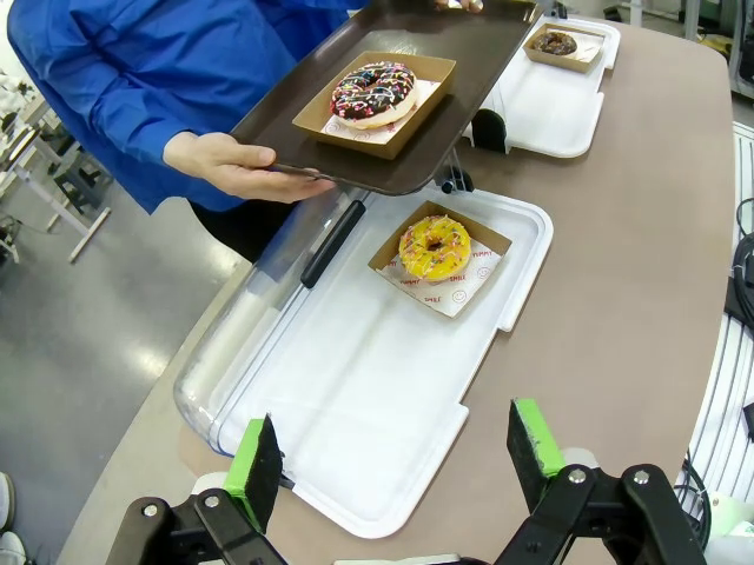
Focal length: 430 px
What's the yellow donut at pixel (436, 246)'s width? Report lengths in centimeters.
Around 9.0 cm

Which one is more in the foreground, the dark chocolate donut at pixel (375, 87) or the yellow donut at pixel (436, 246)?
The dark chocolate donut

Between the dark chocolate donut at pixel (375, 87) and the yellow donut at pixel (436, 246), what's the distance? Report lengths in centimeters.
Around 22.2 cm

